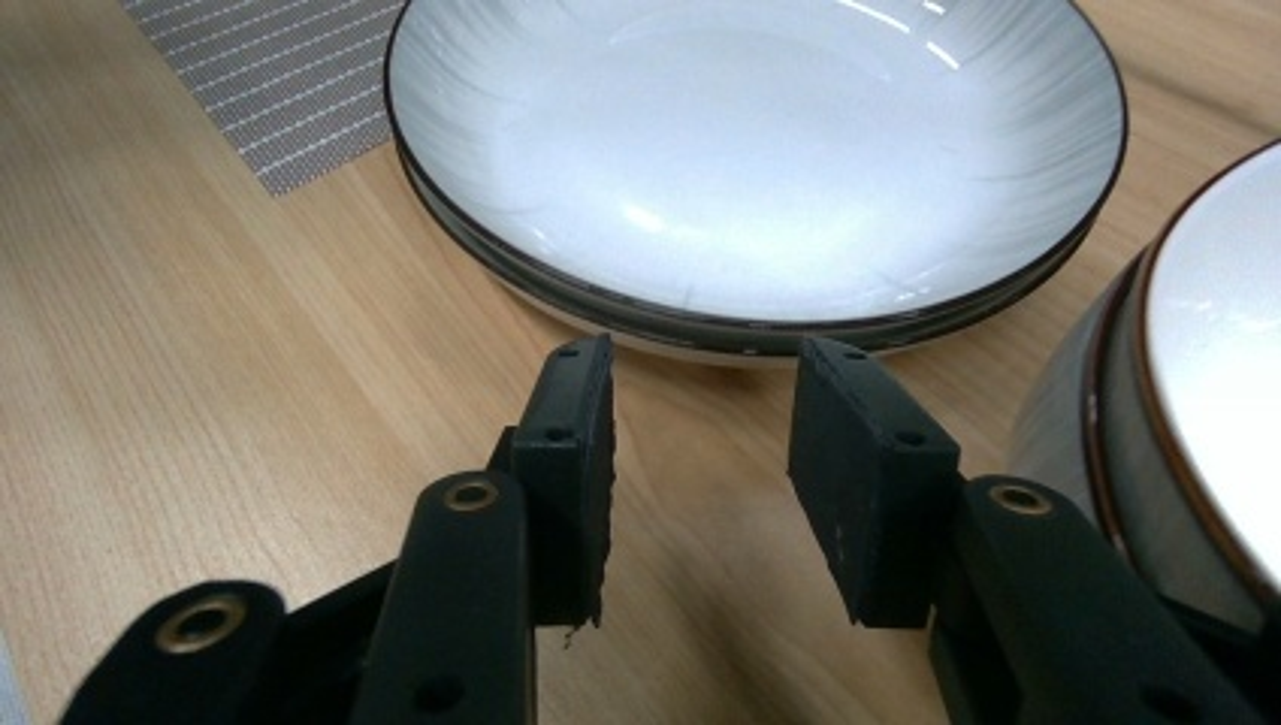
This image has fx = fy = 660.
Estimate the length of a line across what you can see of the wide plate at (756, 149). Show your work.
Physical size ≈ 14.6 cm
Opposite edges: (412, 182), (1113, 182)
Size in pixels = 1113 - 412 = 701 px
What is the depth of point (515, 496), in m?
0.069
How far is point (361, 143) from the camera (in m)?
0.200
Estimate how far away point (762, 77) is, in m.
0.202
